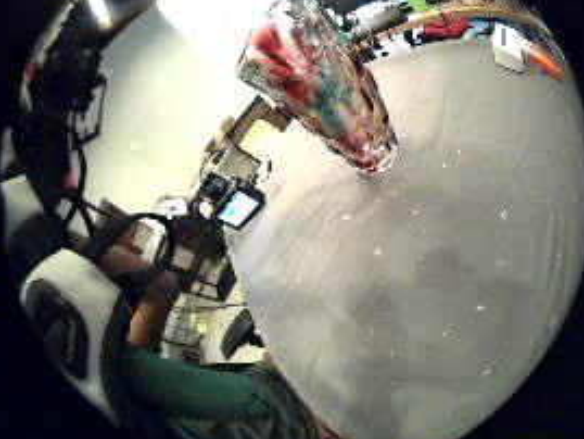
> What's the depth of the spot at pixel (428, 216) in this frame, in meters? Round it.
The distance between the lens and the spot at pixel (428, 216) is 0.16 m.
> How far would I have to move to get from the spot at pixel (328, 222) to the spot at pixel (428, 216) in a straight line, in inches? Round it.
A string stretched from the spot at pixel (328, 222) to the spot at pixel (428, 216) would measure 6 in.
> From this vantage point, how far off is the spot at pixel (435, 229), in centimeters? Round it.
From where the picture was taken, the spot at pixel (435, 229) is about 15 cm away.
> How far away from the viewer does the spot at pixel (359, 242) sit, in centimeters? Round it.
Measured from the camera, the spot at pixel (359, 242) is 21 cm away.
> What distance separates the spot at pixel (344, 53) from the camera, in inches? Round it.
Along the camera's viewing axis, the spot at pixel (344, 53) is 5 in out.
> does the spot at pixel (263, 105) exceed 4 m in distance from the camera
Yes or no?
no
